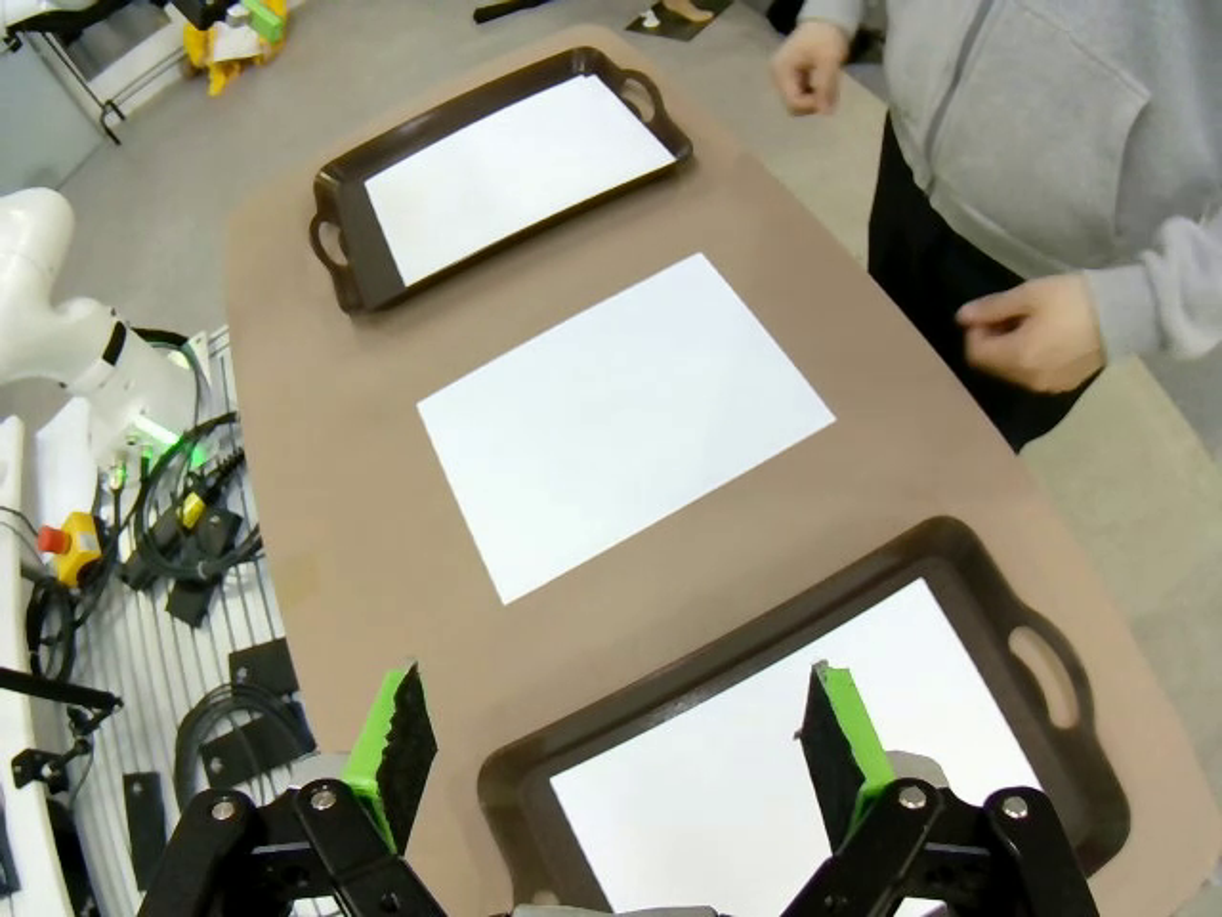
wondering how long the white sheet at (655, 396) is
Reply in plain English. Along its longest axis, the white sheet at (655, 396) measures 26.0 centimeters.
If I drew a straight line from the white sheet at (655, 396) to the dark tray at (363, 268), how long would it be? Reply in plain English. The segment joining the white sheet at (655, 396) and the dark tray at (363, 268) has a length of 31.9 centimeters.
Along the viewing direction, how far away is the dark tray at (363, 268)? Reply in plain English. The dark tray at (363, 268) is at a depth of 61.4 centimeters.
